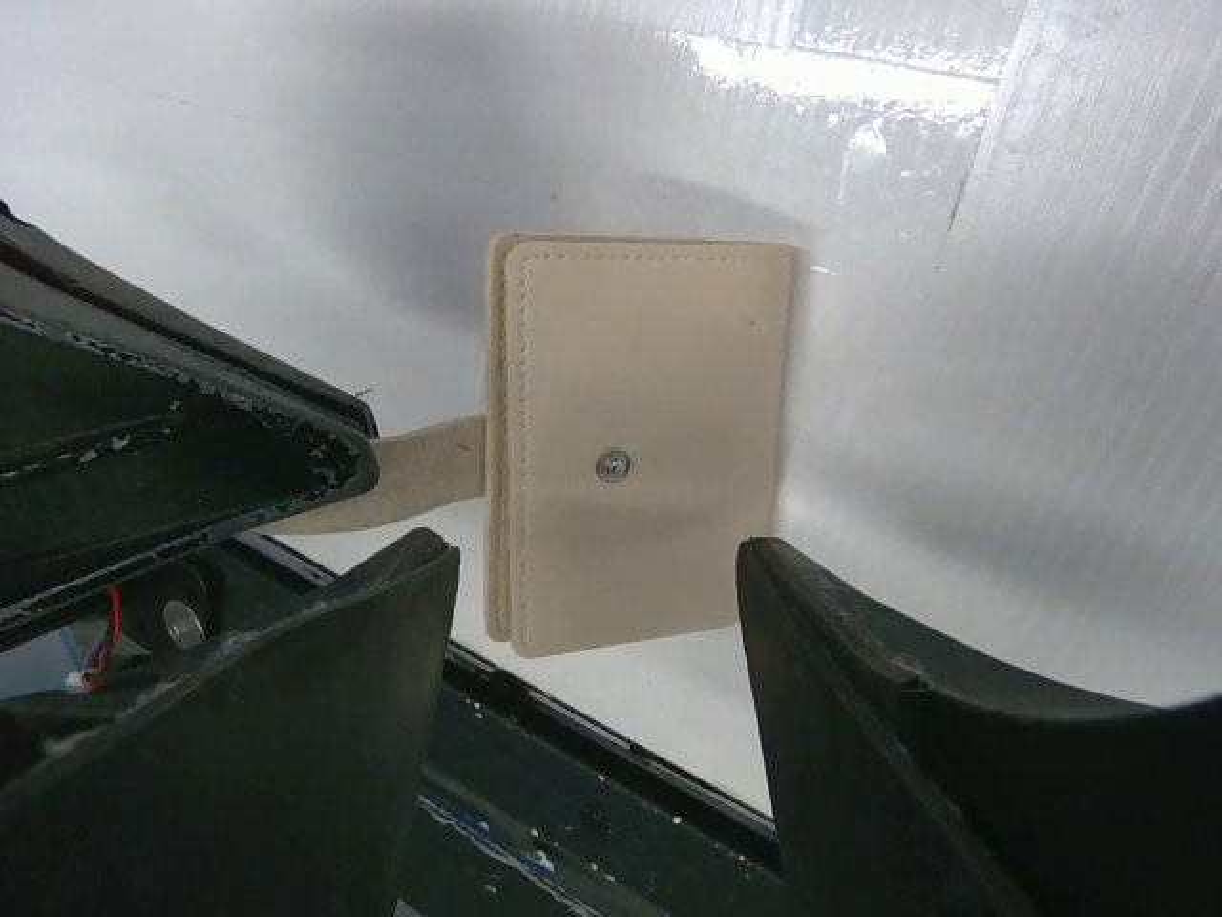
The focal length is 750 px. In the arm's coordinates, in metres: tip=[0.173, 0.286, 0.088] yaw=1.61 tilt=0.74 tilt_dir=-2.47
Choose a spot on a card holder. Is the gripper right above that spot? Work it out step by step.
Card holder: at (621, 449)
Going straight down, the gripper lands at: (675, 489)
Error right in the picture ≈ -0.010 m
Error up in the picture ≈ 0.012 m
Picture right, in the arm's axes = (cos(yaw), sin(yaw)) = (cos(1.61), sin(1.61)) = (-0.039, 0.999)
Picture up, in the arm's axes = (-sin(yaw), cos(yaw)) = (-0.999, -0.039)
Move = error right × picture right + error up × picture up = -0.010 × (-0.039, 0.999) + 0.012 × (-0.999, -0.039) = (-0.012, -0.010) m
New position = tip + move = (0.173, 0.286) + (-0.012, -0.010) = (0.161, 0.276) m
Length of the move = √((-0.012)² + (-0.010)²) = 0.016 m
Lined up (within 0.02 m)? 0.016 < 0.02, so yes
